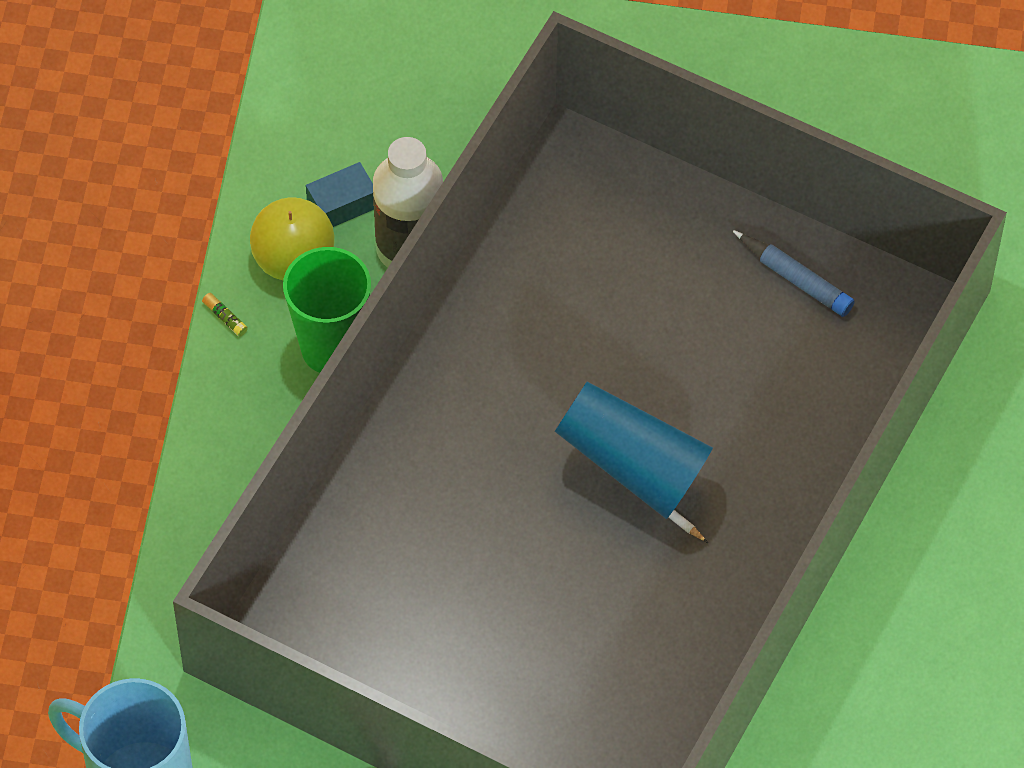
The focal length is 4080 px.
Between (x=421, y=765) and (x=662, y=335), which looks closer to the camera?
(x=421, y=765)

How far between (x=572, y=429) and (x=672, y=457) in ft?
0.263

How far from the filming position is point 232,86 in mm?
4316

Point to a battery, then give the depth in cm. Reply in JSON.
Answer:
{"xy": [225, 314], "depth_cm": 325.5}

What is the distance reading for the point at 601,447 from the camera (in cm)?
312.7

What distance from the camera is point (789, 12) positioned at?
4.367m

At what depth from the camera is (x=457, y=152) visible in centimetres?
334.4

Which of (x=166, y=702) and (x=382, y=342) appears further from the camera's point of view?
(x=382, y=342)

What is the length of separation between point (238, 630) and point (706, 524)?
40.1 cm

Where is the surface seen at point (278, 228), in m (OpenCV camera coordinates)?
(-0.185, -0.123, 3.235)

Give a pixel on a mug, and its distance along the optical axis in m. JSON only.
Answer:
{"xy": [127, 727], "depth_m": 3.050}

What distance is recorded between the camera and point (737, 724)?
303.9cm

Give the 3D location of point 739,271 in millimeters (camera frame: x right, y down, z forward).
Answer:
(183, -91, 3286)

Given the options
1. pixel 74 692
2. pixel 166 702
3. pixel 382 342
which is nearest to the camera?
pixel 166 702

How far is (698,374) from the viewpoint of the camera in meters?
3.238

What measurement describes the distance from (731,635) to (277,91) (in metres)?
0.618

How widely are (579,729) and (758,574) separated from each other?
192 mm

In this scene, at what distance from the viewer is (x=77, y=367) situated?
4147mm

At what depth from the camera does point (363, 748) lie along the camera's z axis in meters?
3.054
